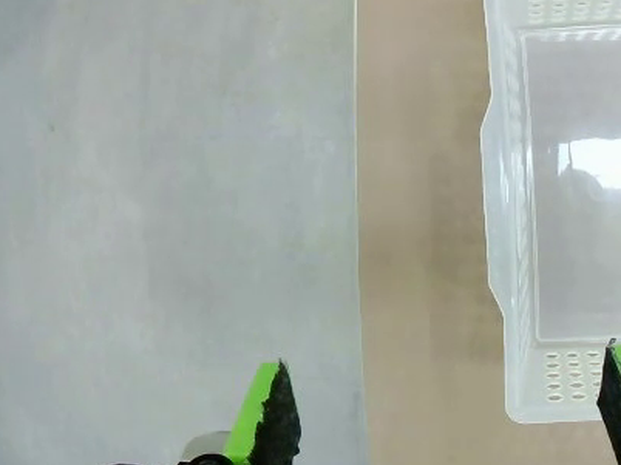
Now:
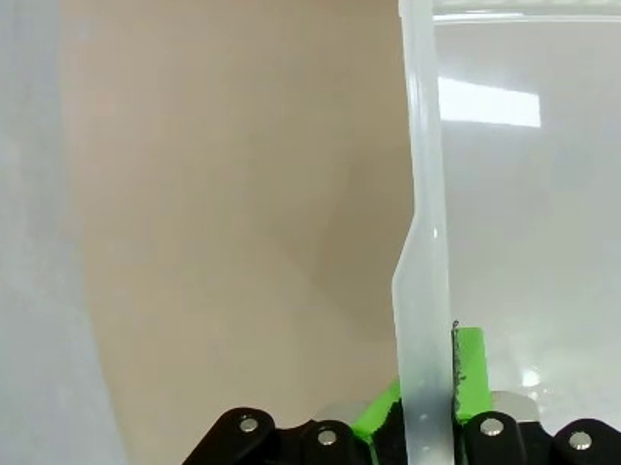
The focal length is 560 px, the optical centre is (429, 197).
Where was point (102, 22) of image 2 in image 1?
[414, 41]
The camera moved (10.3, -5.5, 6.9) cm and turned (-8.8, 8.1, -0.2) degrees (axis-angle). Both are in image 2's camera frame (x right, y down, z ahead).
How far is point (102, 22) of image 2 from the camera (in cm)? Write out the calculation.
Same point in image 1: (414, 41)
Lens distortion: too large to triangulate
Depth ≈ 22.4 cm
